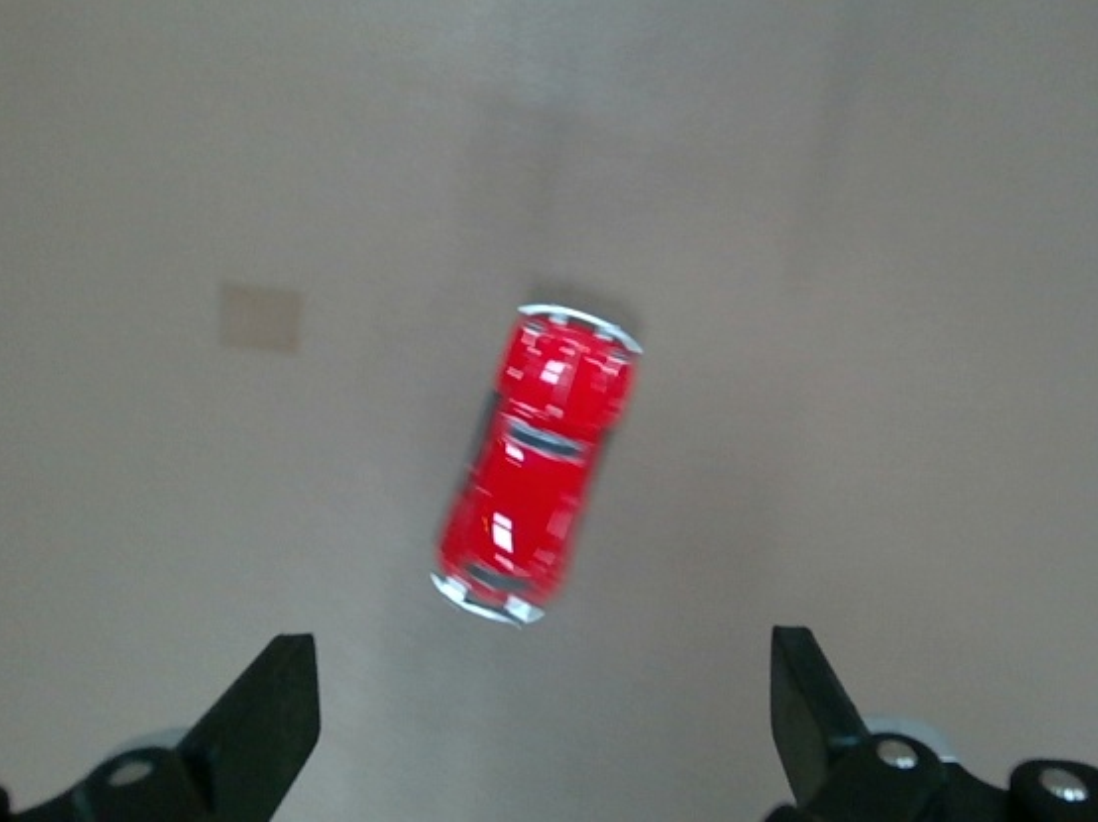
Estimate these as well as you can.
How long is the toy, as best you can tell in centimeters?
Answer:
11.6 cm
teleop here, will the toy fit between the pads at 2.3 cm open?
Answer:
no
